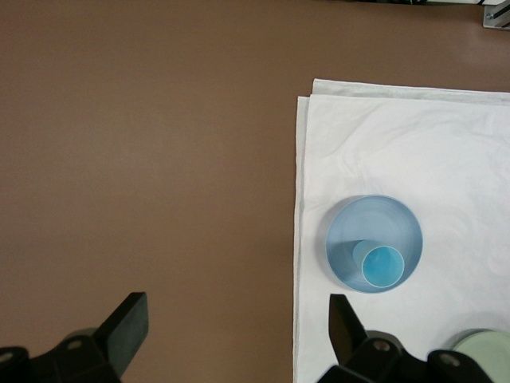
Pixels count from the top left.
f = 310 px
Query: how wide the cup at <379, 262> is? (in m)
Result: Something like 0.092m.
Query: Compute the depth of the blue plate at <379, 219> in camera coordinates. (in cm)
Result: The camera is 62.4cm from the blue plate at <379, 219>.
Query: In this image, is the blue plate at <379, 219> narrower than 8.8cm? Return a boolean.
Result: False
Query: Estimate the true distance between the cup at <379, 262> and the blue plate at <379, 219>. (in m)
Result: About 0.089m.
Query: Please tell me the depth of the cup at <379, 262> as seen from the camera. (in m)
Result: Around 0.590m.
